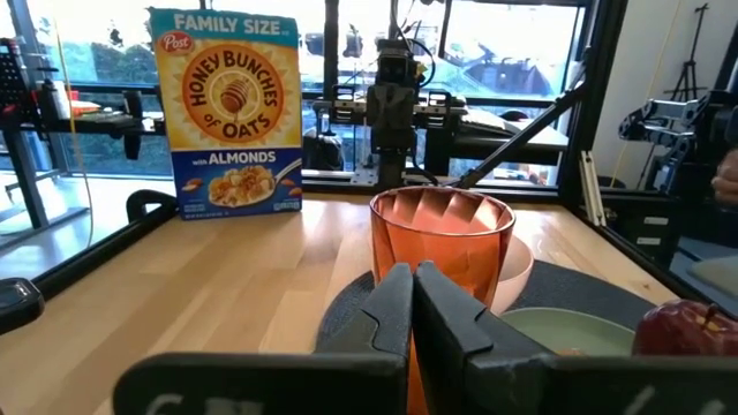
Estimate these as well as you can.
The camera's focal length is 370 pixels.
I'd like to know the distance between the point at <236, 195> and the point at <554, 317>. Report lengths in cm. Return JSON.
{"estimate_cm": 49}
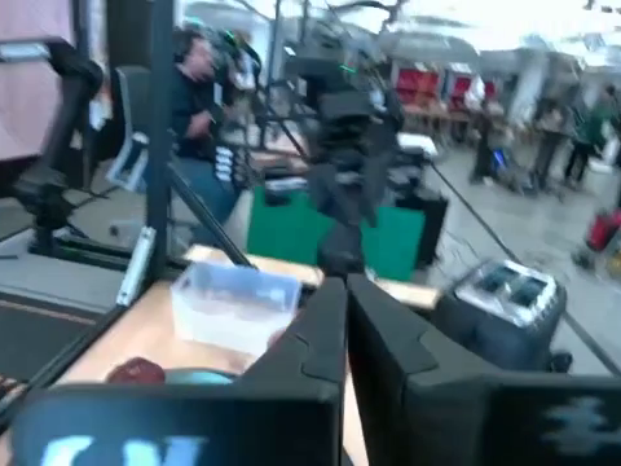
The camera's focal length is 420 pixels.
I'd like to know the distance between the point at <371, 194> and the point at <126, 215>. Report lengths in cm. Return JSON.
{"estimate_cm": 331}
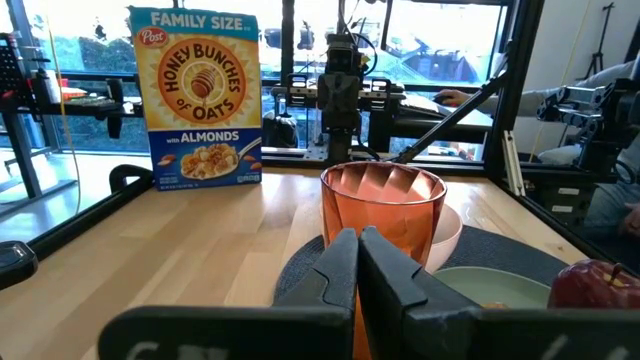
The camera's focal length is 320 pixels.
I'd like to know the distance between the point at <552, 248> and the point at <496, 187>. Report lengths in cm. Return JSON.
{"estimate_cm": 24}
